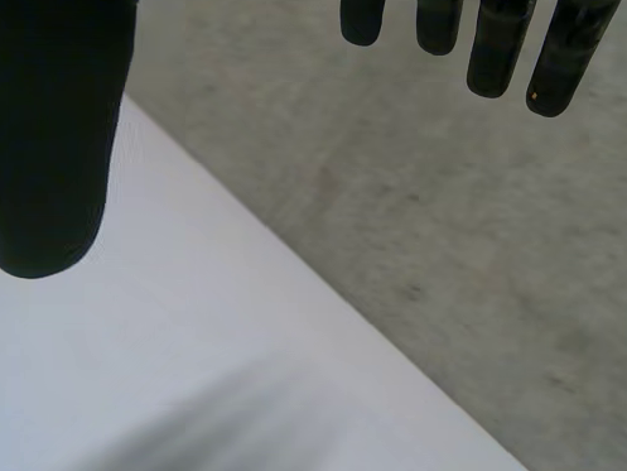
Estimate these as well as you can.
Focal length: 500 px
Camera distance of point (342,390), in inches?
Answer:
20.1
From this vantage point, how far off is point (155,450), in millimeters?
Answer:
362
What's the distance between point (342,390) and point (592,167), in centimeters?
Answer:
37.7
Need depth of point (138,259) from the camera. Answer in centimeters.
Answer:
49.9
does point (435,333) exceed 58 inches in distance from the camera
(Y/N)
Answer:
N.
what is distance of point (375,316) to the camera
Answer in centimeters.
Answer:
67.0
